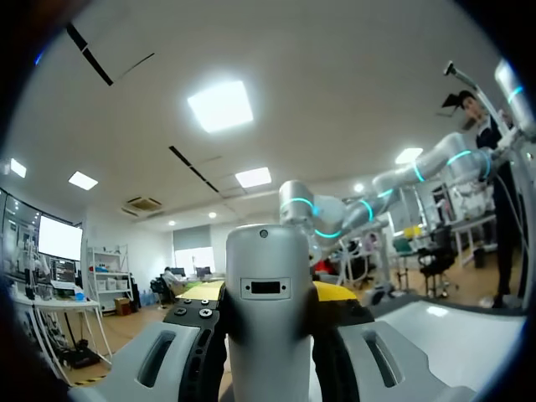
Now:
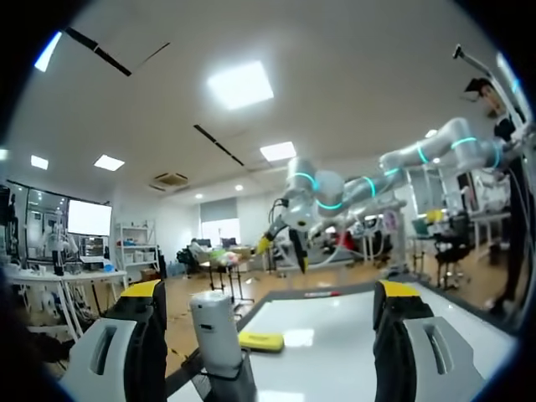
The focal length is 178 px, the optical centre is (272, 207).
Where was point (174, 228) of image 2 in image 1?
[147, 255]
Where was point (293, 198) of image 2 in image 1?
[294, 227]
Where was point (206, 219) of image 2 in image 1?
[179, 247]
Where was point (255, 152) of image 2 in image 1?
[231, 178]
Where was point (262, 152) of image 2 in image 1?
[237, 178]
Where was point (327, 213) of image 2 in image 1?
[326, 242]
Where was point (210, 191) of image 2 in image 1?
[184, 218]
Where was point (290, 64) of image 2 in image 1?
[272, 86]
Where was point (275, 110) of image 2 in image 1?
[252, 135]
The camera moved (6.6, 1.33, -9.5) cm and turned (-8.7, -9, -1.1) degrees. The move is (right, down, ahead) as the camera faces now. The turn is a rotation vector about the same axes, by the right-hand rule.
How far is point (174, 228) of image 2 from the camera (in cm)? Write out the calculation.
In image 1: (147, 255)
Lens distortion: too large to triangulate
Depth ≈ 481.0 cm
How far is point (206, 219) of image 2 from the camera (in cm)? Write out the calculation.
In image 1: (179, 247)
Lens distortion: too large to triangulate
Depth ≈ 546.3 cm
